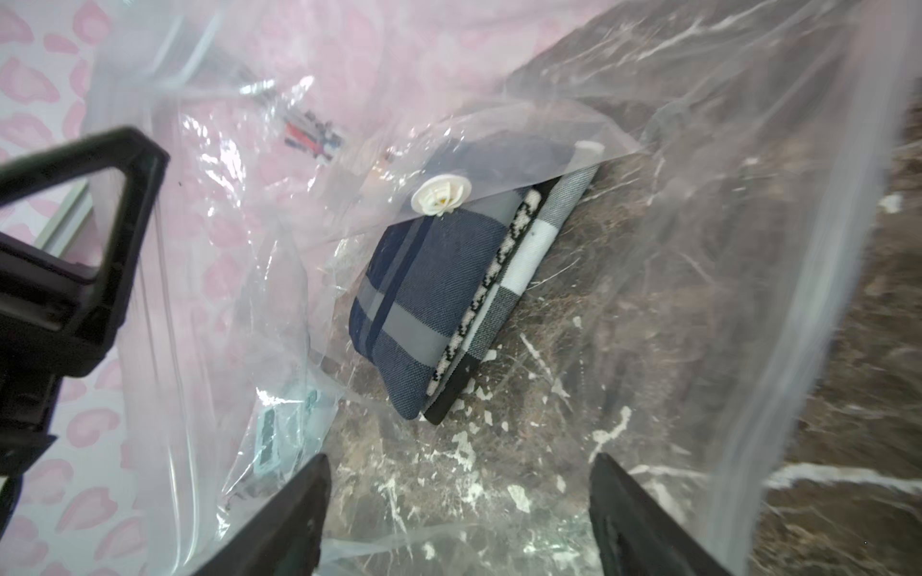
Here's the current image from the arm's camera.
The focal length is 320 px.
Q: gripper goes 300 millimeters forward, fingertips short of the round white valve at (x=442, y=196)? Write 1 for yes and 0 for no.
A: 0
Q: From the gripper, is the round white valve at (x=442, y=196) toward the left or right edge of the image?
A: Left
